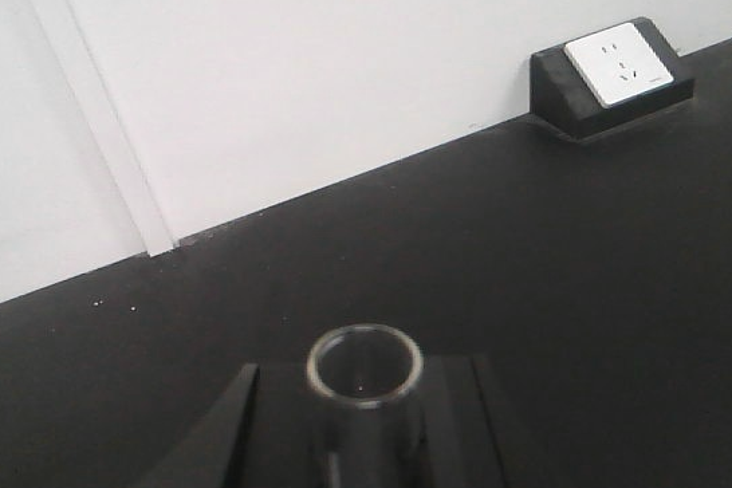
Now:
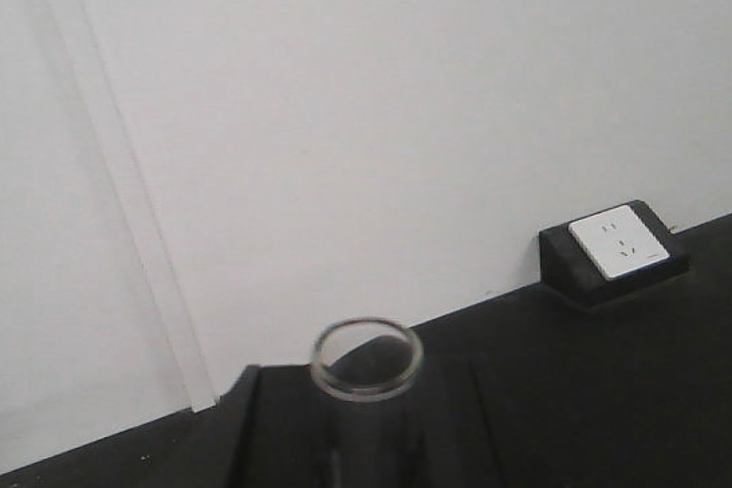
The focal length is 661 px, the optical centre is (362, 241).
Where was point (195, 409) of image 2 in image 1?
[151, 253]
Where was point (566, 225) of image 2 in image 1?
[562, 46]
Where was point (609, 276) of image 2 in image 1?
[606, 103]
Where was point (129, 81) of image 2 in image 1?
out of view
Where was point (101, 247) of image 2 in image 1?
[18, 68]
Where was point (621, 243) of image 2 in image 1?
[621, 66]
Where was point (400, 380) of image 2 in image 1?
on the gripper
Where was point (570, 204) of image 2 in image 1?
[568, 22]
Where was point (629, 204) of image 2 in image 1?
[633, 22]
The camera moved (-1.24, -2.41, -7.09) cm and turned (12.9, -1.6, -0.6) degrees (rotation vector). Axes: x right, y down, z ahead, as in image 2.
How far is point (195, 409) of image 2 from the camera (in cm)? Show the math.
Same point in image 1: (151, 253)
Lens distortion: small
Corrected for the turn = (151, 253) rotated by (-12.9, 1.6, 0.6) degrees = (164, 402)
Shift in x = 164 - 195 = -31 px
Pixels from centre = 164 - 362 = -198 px
Depth = (focal length * move right - pixels from centre * move ahead) / shift = (661 * (-1.24) - (-198) * (-7.09)) / (-31) = (-819.64 - 1403.82) / (-31) = -2223.46 / (-31) = 71.7 cm
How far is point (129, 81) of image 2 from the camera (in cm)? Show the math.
Same point in image 1: out of view, so can't triangulate
Estimated depth ~ 60.3 cm
